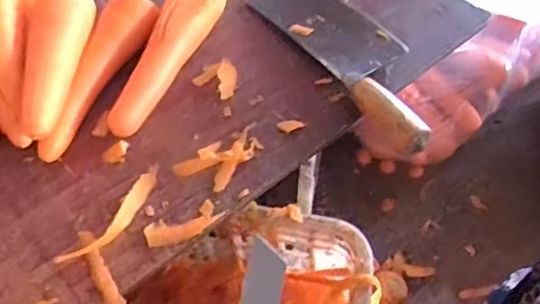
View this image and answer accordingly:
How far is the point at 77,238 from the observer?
1.582ft

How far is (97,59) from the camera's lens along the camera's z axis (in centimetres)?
55.1

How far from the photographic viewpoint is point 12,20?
53.9cm

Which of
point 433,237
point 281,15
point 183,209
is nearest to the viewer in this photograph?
point 183,209

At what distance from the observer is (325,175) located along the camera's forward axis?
2.982ft

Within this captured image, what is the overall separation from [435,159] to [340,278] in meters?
0.371

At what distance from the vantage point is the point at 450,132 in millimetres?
836

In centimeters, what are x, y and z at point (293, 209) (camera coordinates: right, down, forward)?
(2.3, 5.5, 56.3)

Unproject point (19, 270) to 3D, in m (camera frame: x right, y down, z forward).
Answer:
(-0.192, 0.090, 0.470)

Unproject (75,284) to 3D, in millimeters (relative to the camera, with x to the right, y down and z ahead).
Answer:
(-146, 100, 461)

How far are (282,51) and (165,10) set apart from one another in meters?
0.123

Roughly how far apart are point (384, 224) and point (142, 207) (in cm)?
48.4

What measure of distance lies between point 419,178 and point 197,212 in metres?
0.482

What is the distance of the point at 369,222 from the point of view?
35.16 inches

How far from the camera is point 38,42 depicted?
1.737ft

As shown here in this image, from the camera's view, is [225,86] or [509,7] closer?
[225,86]

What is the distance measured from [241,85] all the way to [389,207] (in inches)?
15.90

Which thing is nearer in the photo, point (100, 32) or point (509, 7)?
point (100, 32)

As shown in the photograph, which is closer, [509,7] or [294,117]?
[294,117]

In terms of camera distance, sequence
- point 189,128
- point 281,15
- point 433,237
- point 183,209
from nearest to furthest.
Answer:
point 183,209, point 189,128, point 281,15, point 433,237

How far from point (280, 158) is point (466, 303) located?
430 mm

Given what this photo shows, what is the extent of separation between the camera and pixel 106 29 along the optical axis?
564mm

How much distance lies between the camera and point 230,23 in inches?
24.45
